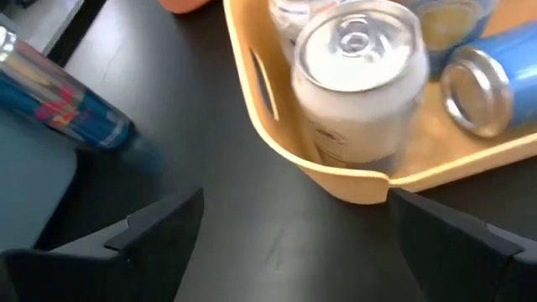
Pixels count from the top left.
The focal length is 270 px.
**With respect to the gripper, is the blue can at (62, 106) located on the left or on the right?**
It's left for the blue can at (62, 106).

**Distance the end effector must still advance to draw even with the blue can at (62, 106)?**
That'd be 6.3in.

